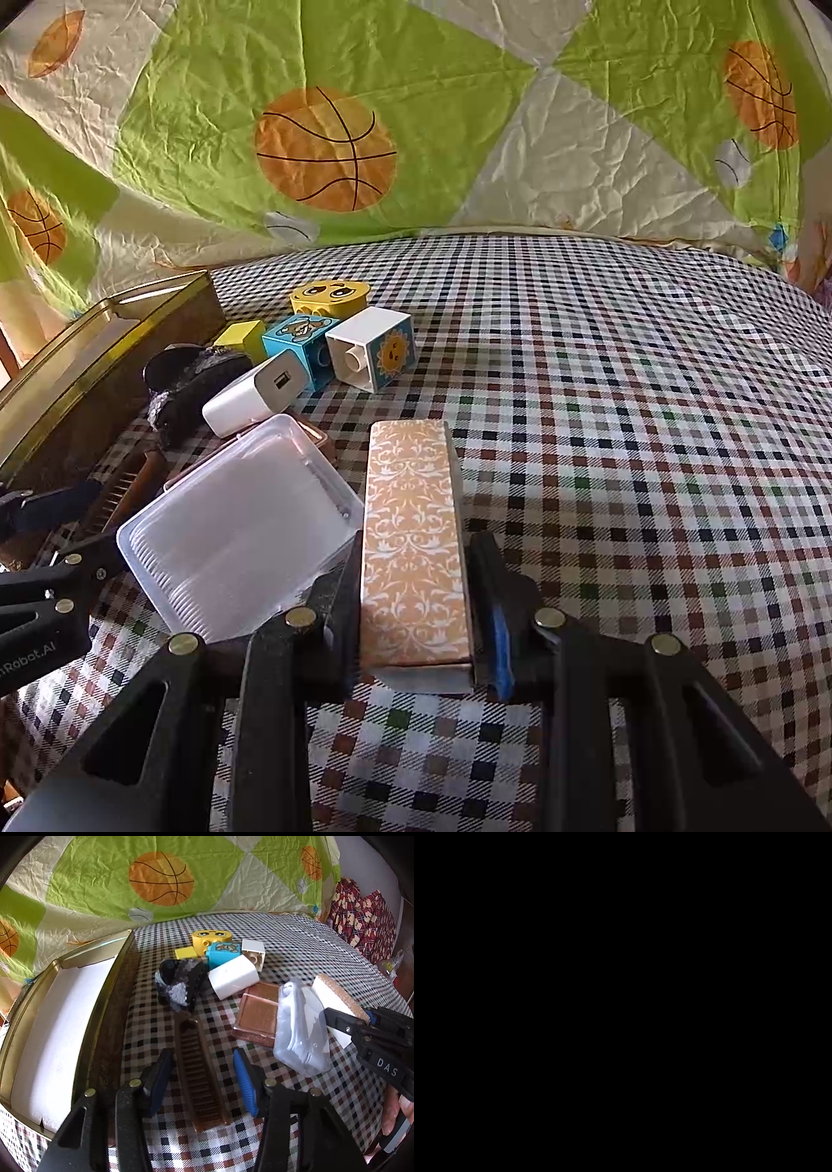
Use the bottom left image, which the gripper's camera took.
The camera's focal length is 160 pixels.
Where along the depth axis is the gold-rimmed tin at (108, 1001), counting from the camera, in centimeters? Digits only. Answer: 11.9
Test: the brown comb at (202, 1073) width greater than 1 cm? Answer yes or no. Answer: Yes
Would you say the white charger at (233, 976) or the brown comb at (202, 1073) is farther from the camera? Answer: white charger
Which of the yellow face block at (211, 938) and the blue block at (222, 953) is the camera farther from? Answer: yellow face block
